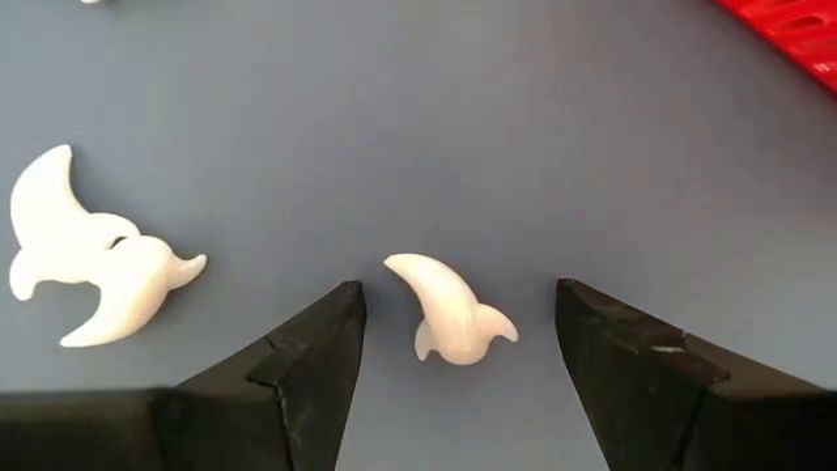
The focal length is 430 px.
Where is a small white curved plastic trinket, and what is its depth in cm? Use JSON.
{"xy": [461, 326], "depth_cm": 10.0}
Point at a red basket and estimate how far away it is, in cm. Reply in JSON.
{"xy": [794, 21], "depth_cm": 9.5}
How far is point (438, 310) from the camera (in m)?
0.101
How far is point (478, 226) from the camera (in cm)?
10.4
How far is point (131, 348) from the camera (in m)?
0.107
